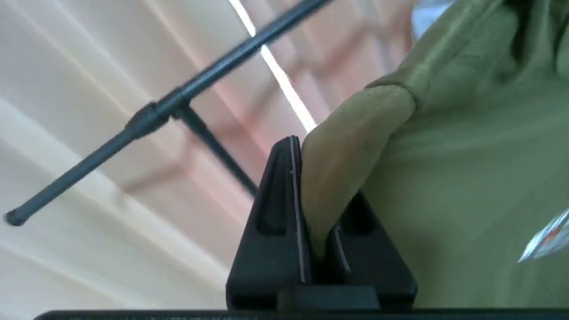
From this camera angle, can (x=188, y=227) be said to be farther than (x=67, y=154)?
Yes

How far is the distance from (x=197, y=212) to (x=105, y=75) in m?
0.337

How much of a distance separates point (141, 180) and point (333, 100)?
0.412 metres

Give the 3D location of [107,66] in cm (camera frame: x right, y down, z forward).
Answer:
(-26.3, -14.1, 43.5)

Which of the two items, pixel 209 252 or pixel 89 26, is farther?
pixel 209 252

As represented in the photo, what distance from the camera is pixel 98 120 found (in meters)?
0.464

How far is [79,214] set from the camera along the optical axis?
550 mm

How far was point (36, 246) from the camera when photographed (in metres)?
0.570

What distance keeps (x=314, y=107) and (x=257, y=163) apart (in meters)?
0.174

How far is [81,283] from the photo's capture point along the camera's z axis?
0.644 meters

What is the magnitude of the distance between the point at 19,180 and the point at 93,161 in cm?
19.6

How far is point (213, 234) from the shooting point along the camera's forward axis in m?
0.695

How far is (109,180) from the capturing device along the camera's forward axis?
532 millimetres

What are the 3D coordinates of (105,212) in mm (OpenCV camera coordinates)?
(-344, 102, 563)

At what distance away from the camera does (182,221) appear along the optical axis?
0.644 m

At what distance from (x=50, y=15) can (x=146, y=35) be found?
0.389 ft

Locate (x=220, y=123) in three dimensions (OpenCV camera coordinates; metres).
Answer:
(-0.118, -0.072, 0.567)

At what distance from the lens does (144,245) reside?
0.643m

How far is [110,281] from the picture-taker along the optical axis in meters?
0.674

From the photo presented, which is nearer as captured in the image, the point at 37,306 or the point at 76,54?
the point at 76,54
